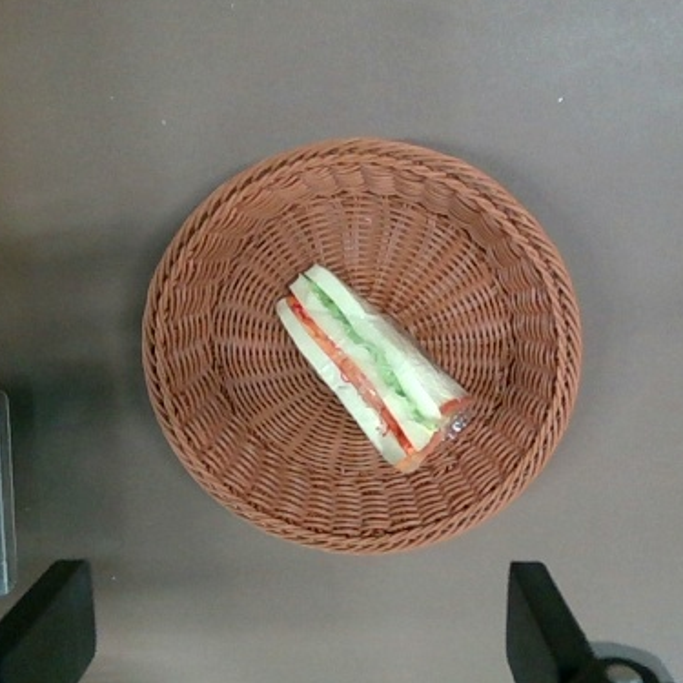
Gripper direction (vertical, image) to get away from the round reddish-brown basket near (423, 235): down.
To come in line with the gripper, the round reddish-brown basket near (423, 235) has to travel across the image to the left.
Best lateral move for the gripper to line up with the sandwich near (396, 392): right.
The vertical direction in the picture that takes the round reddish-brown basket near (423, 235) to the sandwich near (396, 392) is down.
